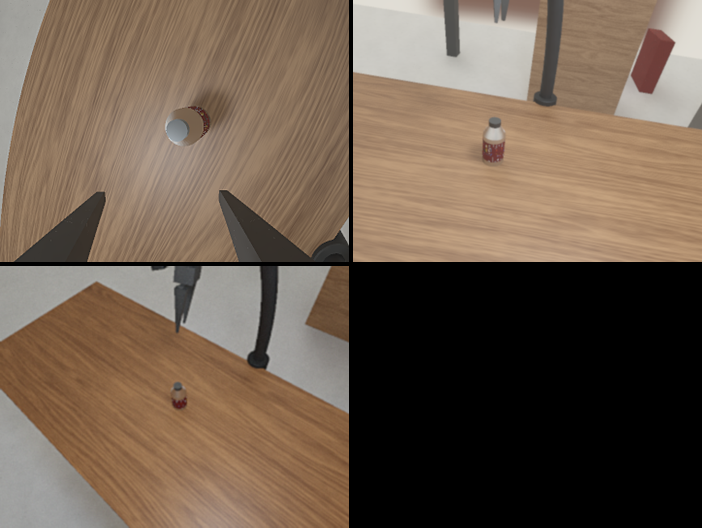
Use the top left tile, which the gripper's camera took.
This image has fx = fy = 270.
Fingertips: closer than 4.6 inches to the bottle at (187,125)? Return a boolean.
false
